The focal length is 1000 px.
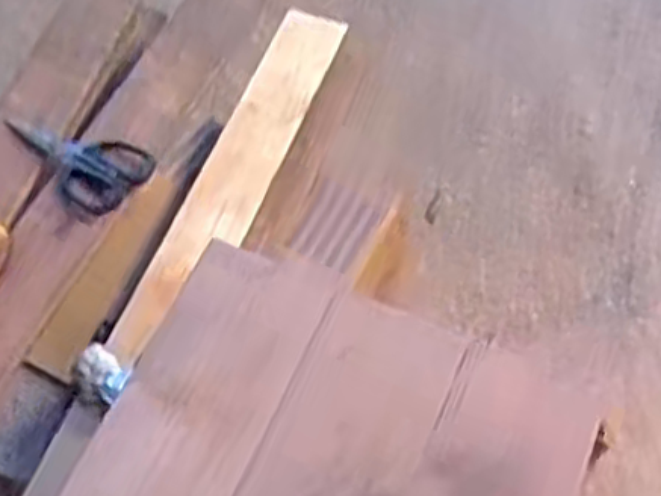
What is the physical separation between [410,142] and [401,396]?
1006mm

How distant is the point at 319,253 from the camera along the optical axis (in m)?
1.435

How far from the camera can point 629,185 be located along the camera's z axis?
165.5cm

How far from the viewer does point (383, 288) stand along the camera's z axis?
5.118 feet

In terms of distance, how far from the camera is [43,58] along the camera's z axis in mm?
1085

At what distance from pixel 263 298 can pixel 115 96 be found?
0.334 meters

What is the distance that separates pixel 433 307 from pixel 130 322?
603 millimetres

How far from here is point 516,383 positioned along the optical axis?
151.4 cm

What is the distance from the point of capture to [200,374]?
822 mm

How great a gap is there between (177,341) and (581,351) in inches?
34.42

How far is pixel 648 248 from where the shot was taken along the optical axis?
5.268 feet

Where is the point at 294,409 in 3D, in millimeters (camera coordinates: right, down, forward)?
(-29, 129, 803)

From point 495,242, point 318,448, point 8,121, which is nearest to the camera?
point 318,448

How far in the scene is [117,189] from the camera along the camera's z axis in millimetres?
964

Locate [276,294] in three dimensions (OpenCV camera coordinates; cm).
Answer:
(-4.7, 4.0, 86.3)

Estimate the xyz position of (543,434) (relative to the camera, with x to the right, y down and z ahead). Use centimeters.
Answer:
(32.1, 28.1, 149.0)

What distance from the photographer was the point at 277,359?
0.824m

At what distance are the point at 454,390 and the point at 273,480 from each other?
18.1cm

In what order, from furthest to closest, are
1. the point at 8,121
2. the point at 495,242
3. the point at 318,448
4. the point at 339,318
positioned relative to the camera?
1. the point at 495,242
2. the point at 8,121
3. the point at 339,318
4. the point at 318,448

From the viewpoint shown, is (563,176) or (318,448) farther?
(563,176)

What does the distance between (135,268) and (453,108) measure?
2.938 ft

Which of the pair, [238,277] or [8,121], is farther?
[8,121]
